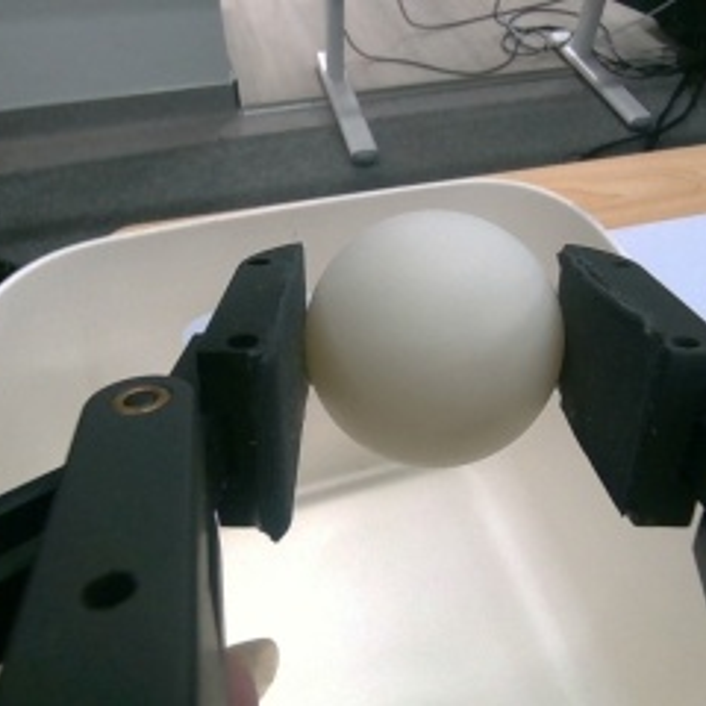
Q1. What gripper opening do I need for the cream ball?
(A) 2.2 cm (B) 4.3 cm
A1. B

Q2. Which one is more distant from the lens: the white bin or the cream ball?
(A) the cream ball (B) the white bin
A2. B

